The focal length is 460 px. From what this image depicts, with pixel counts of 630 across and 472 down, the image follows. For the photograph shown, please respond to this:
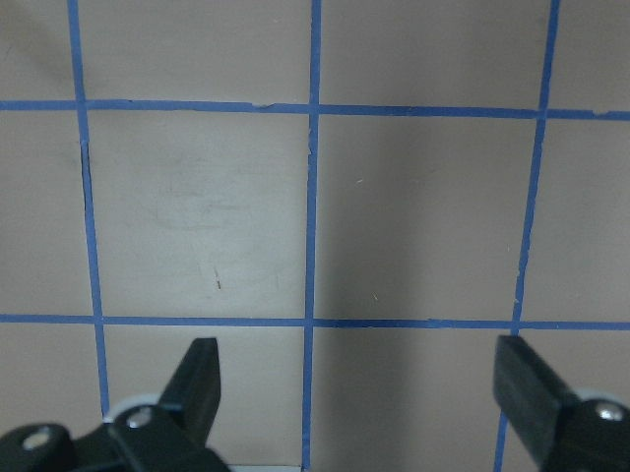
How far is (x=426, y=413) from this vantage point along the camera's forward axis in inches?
21.86

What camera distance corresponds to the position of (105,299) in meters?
0.517

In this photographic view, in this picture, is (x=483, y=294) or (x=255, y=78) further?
(x=483, y=294)

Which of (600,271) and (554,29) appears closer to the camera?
(554,29)

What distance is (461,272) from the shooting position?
0.518m

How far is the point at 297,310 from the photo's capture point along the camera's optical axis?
52.4 centimetres

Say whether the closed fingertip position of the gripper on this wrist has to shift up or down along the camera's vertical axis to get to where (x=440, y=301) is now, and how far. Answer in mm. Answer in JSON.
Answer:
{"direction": "down", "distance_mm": 38}

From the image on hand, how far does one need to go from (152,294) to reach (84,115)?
0.203 metres

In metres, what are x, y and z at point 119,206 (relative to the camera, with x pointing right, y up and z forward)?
(-0.219, 0.030, 0.495)

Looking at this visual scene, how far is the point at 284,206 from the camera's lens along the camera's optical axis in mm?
498

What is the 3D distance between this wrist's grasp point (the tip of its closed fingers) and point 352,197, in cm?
34.8

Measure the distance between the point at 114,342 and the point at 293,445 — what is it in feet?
0.808

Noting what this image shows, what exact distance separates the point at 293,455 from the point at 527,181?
42.3cm

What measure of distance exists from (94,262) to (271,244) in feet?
0.645

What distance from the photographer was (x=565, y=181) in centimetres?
49.8

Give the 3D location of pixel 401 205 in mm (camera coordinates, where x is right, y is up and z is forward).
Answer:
(85, 32, 500)

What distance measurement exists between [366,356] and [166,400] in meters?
0.449

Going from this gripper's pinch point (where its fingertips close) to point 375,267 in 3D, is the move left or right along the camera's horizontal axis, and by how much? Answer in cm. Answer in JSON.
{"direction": "right", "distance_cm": 4.7}

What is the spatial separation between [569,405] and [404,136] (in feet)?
1.329

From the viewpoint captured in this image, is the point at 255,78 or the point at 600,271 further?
the point at 600,271

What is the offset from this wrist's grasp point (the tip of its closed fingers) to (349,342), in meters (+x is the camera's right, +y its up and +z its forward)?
(0.020, -0.087, 0.374)

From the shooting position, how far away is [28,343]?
52.7 centimetres

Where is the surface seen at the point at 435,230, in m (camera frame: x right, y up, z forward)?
(0.124, 0.004, 0.507)

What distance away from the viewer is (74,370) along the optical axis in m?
0.535

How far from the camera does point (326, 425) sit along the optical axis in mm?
556
